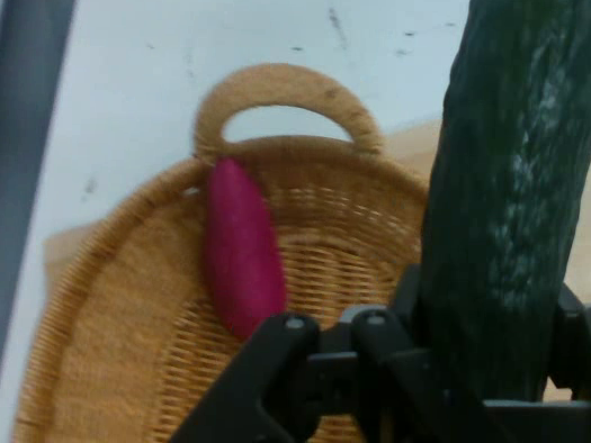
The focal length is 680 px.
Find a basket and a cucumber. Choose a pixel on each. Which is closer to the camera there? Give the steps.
Basket: at (131, 346), depth ≈ 42.2 cm
Cucumber: at (544, 41), depth ≈ 12.8 cm
Depths: 12.8 < 42.2
Closer: cucumber
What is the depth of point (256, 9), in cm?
52.3
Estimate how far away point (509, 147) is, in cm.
13.2
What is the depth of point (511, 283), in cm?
13.6
